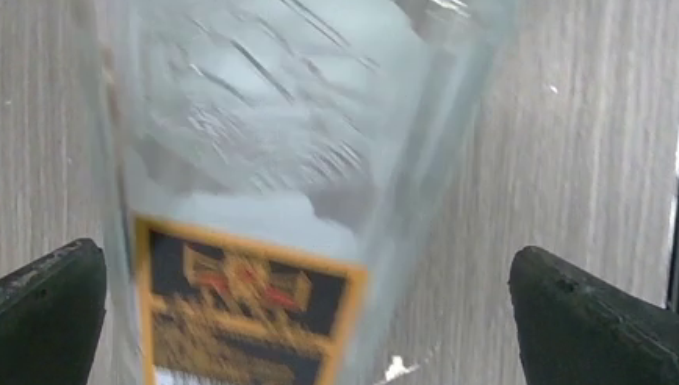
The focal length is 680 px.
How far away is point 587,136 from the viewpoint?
0.258 metres

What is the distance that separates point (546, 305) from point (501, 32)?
0.160m

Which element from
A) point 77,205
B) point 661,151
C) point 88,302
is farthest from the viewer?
point 77,205

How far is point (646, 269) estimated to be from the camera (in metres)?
0.258

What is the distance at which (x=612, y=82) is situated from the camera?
0.254 m

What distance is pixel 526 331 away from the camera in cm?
13.9

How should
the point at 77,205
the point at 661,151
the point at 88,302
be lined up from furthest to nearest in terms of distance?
the point at 77,205
the point at 661,151
the point at 88,302

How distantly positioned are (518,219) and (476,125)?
4.0 cm

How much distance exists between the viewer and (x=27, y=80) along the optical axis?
0.312 meters

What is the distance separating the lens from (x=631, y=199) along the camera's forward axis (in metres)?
0.257

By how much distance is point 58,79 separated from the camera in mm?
308

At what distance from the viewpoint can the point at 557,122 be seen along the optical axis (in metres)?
0.260

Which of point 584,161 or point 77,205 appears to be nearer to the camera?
point 584,161

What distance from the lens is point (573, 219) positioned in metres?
0.262

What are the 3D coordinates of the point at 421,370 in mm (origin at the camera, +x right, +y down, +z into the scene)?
(33, 73, 281)

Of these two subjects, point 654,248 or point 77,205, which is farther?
point 77,205

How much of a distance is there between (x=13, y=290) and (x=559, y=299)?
93mm

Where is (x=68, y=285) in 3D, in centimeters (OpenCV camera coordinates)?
(-5.1, 1.7, 12.5)

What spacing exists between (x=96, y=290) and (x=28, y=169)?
0.661 feet

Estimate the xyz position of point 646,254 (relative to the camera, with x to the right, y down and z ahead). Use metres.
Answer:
(0.115, 0.023, 0.257)

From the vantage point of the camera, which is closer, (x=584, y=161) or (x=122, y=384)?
(x=584, y=161)

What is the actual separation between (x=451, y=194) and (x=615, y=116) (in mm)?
68

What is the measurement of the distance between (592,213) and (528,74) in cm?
5.8
